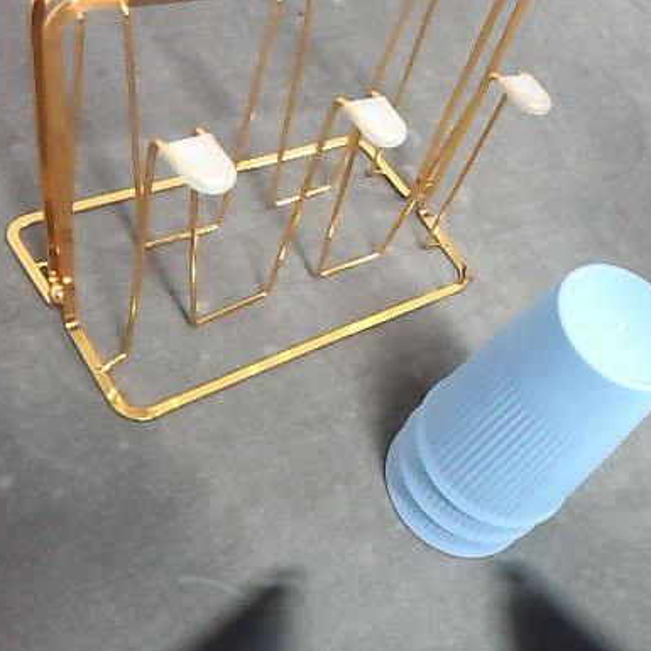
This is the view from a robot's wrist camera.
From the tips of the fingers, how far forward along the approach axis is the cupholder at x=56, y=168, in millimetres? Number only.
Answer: 216
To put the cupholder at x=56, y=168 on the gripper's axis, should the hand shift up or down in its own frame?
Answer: up
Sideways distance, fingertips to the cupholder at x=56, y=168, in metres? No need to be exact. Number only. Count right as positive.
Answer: -0.14
